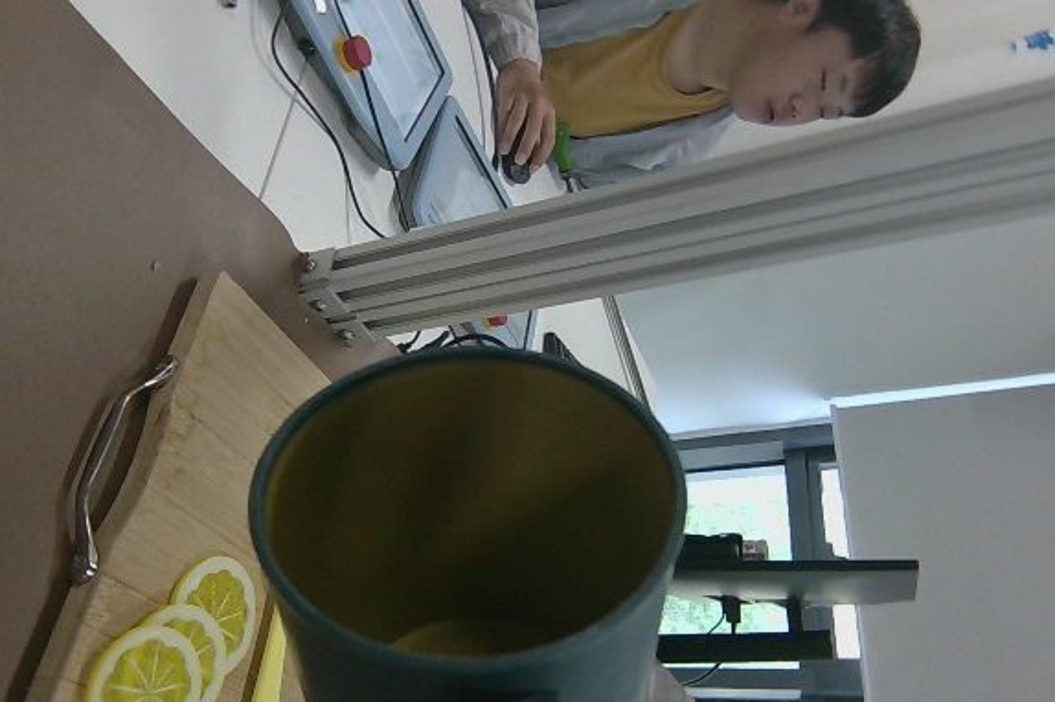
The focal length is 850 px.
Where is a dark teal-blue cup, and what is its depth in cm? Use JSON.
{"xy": [469, 509], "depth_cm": 20.9}
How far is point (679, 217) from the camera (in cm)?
44.7
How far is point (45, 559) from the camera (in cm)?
36.1
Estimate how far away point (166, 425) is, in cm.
41.0
